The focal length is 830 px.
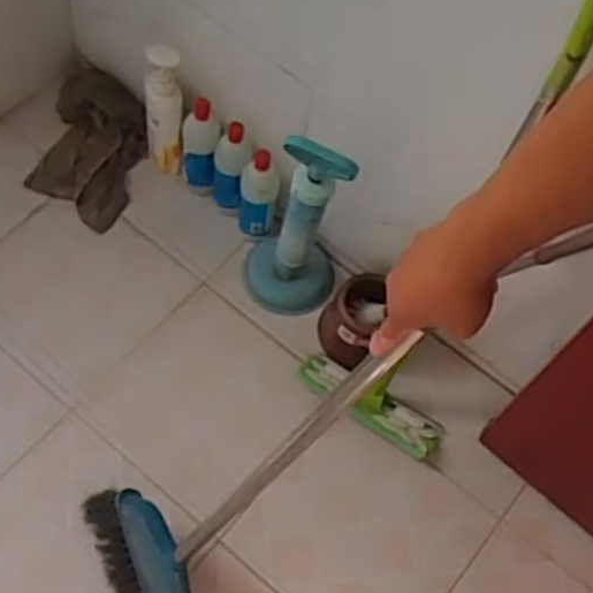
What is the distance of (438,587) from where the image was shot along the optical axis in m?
1.247

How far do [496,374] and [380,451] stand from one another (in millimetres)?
243

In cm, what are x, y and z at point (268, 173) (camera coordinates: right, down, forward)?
(-4.6, -20.6, 140.1)

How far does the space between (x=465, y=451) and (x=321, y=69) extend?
641mm

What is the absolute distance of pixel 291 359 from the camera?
1.418m

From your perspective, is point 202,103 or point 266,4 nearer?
point 266,4

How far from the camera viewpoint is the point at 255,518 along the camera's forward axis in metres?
1.250

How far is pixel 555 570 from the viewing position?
1255 millimetres

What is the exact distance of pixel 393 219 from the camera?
130.8 centimetres

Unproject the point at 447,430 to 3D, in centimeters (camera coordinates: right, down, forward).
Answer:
(24.7, 21.9, 136.9)

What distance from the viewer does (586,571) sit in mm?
1256

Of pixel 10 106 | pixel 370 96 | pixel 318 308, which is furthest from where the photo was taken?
pixel 10 106

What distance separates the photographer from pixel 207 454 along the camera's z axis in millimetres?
1312

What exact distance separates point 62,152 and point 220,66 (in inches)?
15.92

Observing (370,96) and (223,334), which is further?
(223,334)

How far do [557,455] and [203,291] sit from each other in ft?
2.153

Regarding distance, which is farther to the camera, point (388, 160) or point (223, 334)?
point (223, 334)

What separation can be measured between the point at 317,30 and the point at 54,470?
77.1 centimetres

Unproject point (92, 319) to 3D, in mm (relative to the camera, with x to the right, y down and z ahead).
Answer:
(-345, 39, 1403)

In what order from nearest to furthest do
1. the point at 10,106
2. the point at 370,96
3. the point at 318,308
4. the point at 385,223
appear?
the point at 370,96 → the point at 385,223 → the point at 318,308 → the point at 10,106

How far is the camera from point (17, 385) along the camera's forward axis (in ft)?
4.407

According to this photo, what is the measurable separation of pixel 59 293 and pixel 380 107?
25.18 inches

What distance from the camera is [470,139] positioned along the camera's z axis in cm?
114.2
